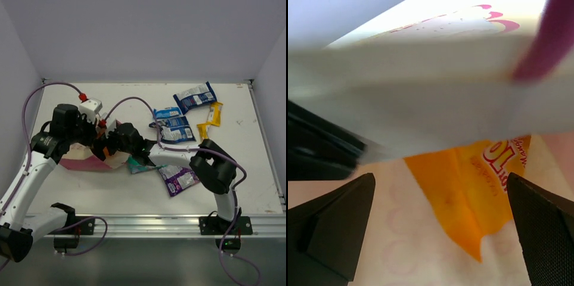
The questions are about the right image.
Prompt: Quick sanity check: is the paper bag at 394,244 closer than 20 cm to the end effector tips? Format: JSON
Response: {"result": true}

